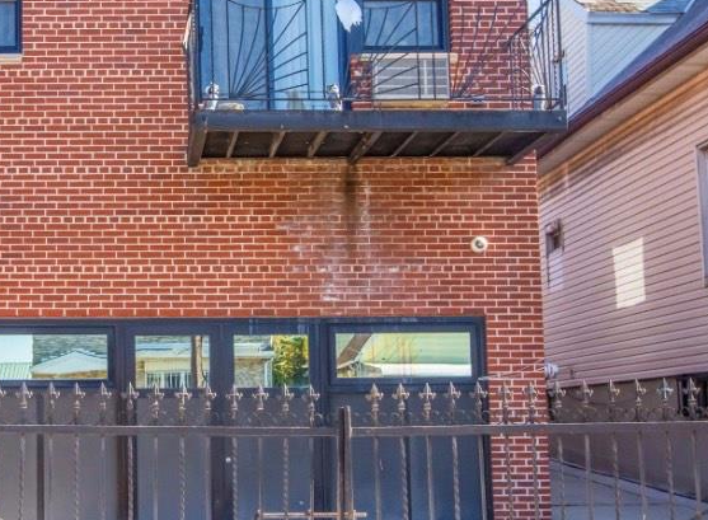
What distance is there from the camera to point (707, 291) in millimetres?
16756

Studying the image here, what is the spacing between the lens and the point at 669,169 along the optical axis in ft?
57.8

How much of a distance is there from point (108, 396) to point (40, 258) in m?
1.51

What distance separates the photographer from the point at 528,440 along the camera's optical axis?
13257mm

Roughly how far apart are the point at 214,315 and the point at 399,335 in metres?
1.74

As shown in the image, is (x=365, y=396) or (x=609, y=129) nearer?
(x=365, y=396)

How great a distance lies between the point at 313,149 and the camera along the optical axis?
506 inches

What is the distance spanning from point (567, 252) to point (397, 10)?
29.6 feet

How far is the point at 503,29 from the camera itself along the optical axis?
13.5 meters

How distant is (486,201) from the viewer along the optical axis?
44.4 feet

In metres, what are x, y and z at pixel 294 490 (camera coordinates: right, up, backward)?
(-0.55, -2.11, -13.02)

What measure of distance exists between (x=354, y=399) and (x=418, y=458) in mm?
791

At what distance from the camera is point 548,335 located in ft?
74.9

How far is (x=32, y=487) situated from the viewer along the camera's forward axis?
12776mm

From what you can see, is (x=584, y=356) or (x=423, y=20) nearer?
(x=423, y=20)

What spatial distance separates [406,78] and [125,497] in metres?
4.69

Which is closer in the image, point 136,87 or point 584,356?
point 136,87

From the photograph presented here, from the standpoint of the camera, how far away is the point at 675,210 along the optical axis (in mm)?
17465

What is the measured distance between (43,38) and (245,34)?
1.92m

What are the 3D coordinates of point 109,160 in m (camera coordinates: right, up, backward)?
(-2.28, 0.93, -13.01)

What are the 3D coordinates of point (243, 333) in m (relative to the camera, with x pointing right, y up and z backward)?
(-1.03, -0.69, -13.09)
